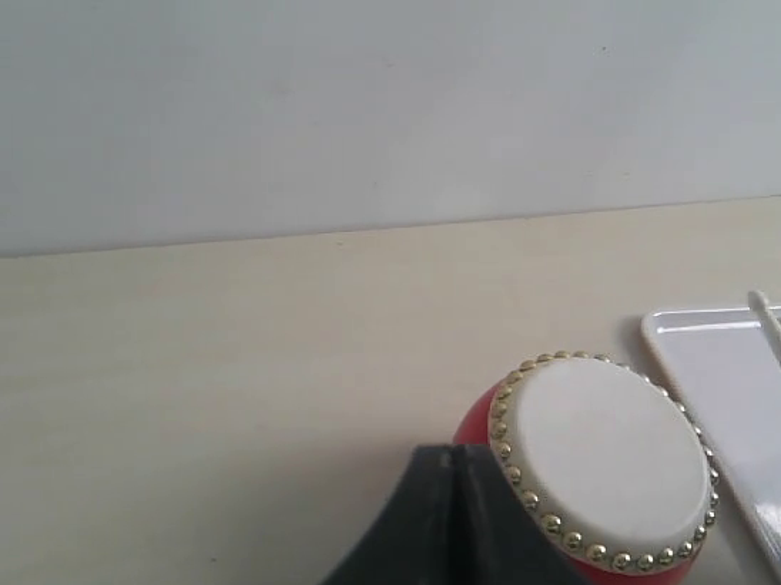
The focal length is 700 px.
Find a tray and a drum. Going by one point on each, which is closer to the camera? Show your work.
Tray: pixel (714, 355), depth ≈ 58.7 cm
Drum: pixel (606, 459), depth ≈ 34.6 cm
Compare the depths: 34.6 < 58.7
Answer: drum
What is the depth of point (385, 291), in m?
0.534
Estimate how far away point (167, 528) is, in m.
0.372
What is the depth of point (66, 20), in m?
0.364
